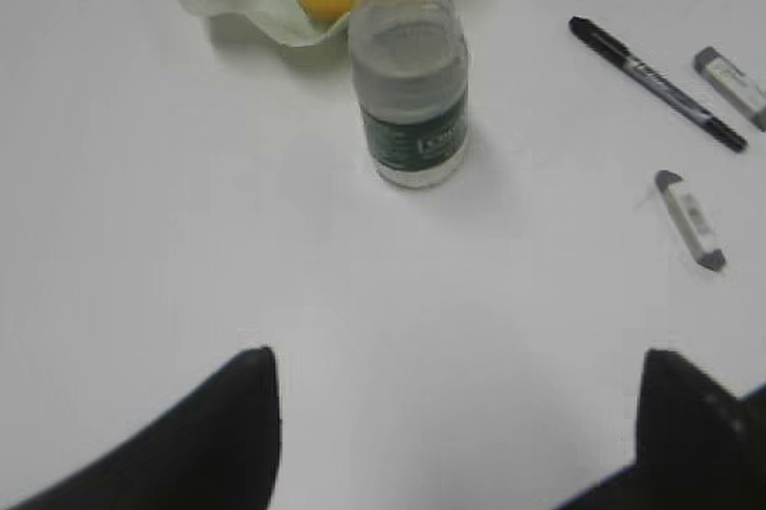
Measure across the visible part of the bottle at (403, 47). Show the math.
Actual size ≈ 5.5 cm
Opposite edges: (349, 54), (466, 41)
Apparent size = √((466 − 349)² + (54 − 41)²) = 118 px
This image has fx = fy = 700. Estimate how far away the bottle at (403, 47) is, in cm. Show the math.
Distance from the camera = focal length × actual size / apparent size = 700 × 5.5 / 118 = 32.6 cm
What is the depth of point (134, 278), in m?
0.39
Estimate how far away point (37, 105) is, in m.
0.45
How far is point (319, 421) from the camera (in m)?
0.36
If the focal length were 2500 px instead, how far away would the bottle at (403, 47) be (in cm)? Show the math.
Distance from the camera = focal length × actual size / apparent size = 2500 × 5.5 / 118 = 116.5 cm
